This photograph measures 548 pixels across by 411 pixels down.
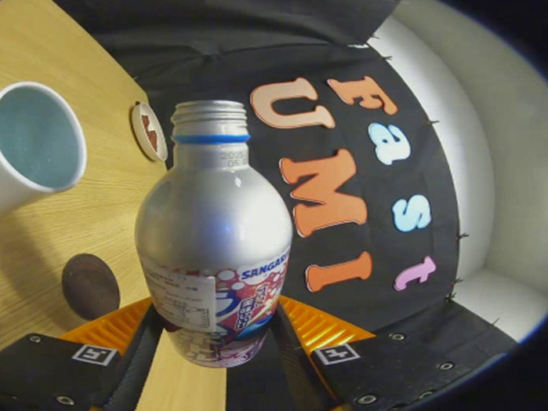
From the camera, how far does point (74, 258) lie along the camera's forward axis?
0.651ft

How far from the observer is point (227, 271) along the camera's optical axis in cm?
8.8

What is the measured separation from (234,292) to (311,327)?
0.05 metres

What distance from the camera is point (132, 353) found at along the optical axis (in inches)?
2.86

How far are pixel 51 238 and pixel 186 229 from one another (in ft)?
0.66

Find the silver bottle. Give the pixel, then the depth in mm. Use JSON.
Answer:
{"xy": [212, 246], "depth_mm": 84}

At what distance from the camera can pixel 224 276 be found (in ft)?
0.29

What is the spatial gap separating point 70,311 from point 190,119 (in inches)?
9.18

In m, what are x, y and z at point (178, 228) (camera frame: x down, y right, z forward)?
(0.010, -0.033, 0.084)

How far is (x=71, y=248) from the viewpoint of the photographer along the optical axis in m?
0.20

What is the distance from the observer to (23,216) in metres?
0.13

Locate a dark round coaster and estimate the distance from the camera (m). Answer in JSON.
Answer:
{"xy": [91, 285], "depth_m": 0.212}

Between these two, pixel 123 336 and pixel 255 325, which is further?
pixel 255 325

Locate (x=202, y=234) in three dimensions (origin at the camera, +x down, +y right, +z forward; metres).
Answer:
(0.011, -0.024, 0.084)

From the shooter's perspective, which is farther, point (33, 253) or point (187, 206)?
point (33, 253)

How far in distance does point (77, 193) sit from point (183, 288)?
25.9cm

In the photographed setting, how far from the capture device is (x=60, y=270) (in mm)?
169

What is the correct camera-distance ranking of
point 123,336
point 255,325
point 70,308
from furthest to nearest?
point 70,308
point 255,325
point 123,336

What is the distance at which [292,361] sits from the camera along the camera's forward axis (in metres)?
0.09
